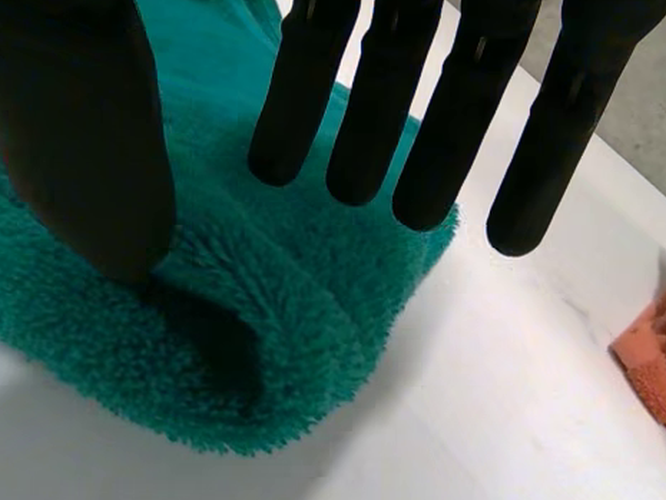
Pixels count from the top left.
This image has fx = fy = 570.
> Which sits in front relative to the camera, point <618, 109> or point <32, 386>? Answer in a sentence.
Point <32, 386> is nearer the lens.
